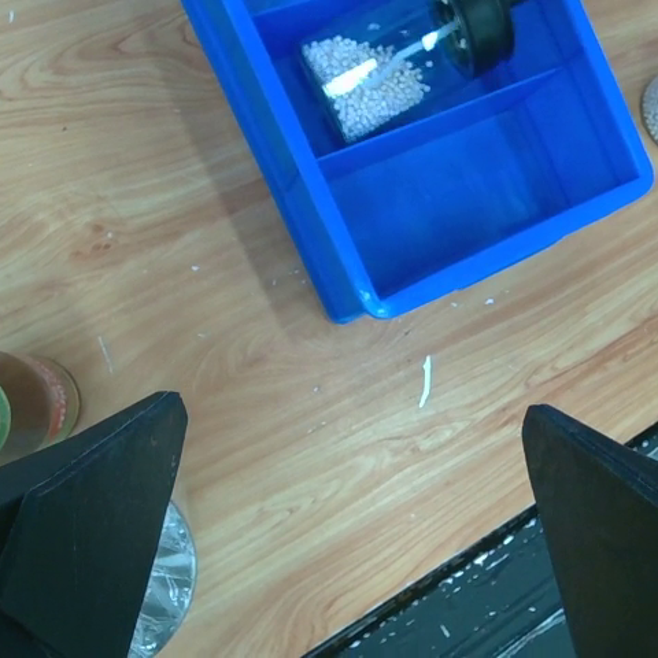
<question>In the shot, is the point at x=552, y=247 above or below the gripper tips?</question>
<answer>above</answer>
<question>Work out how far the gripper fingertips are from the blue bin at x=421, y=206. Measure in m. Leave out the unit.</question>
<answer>0.267</answer>
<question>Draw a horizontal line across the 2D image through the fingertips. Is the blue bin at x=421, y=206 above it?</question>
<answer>yes</answer>
